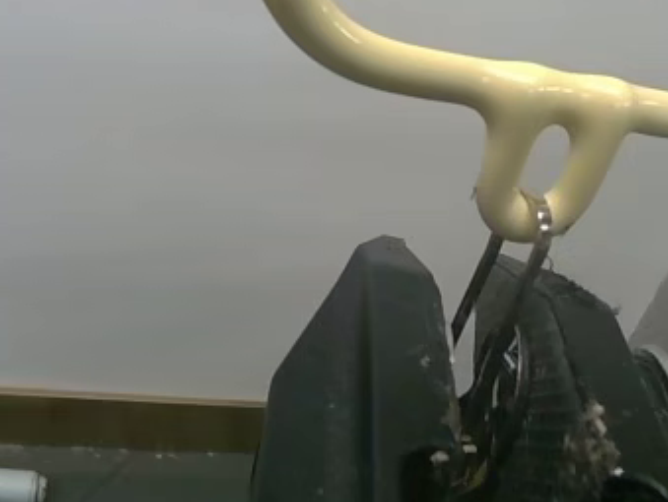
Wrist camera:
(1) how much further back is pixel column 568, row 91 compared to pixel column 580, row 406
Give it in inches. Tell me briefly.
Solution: About 0.9 inches further away.
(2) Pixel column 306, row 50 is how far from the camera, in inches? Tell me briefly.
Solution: Estimated at 3.6 inches.
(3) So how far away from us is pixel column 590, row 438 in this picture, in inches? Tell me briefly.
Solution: Close to 2.6 inches.
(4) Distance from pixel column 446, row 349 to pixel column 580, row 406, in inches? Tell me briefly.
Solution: Roughly 0.5 inches in a straight line.
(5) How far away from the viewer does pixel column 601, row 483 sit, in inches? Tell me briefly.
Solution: About 2.5 inches.
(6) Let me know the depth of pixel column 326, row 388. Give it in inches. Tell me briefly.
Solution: Approximately 2.8 inches.
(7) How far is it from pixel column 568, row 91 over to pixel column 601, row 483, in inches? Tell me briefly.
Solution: Close to 1.9 inches.
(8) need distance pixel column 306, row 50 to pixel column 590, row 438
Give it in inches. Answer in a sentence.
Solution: My estimate is 2.1 inches.
